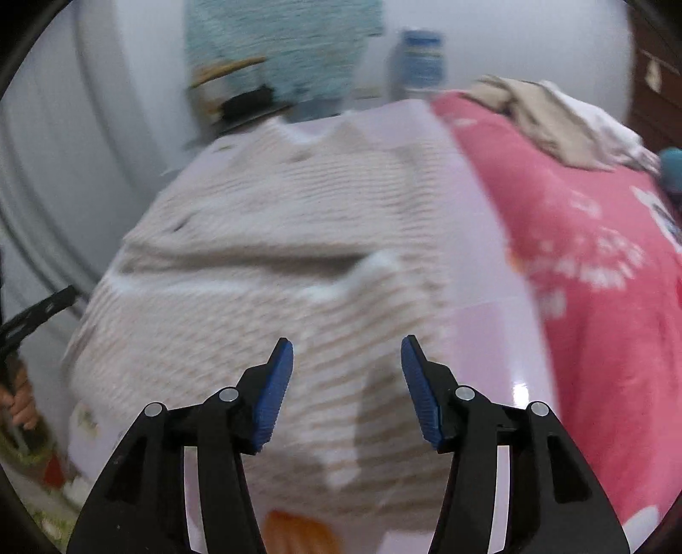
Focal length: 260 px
<question>What's the range from the camera to pixel (242,404)?</question>
<answer>about 2.8 inches</answer>
<question>What is the distance between the camera and pixel (517,352)?</question>
<answer>about 5.6 inches</answer>
<question>From the camera's point of view, is pixel (527,309) more than 9 inches away?</question>
<answer>nope</answer>
